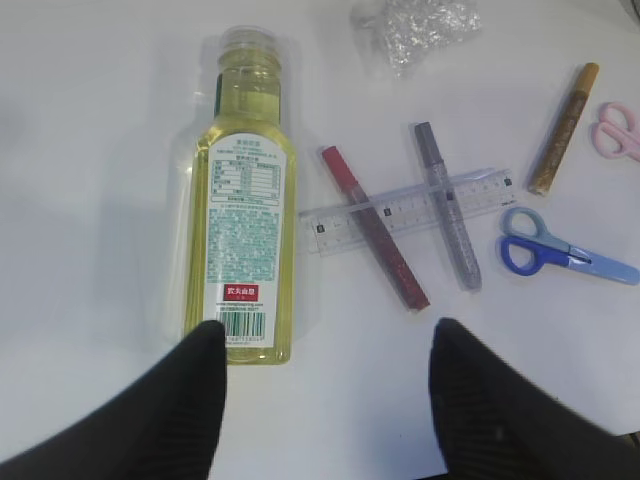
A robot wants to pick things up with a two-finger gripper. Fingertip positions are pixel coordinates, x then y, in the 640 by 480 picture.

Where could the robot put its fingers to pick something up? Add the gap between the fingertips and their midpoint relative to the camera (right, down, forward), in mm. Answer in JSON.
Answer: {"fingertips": [[176, 184], [308, 192]], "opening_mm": 80, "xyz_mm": [-47, -21, 304]}

